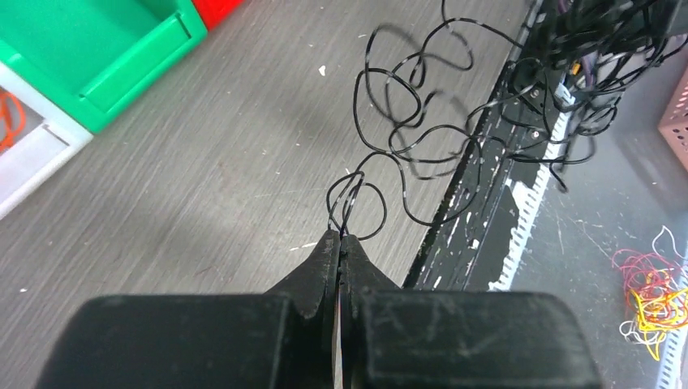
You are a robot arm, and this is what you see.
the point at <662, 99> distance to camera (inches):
23
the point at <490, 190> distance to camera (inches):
17
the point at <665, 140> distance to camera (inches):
23
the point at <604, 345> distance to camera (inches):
19
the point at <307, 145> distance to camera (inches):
14
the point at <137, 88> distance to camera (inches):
10
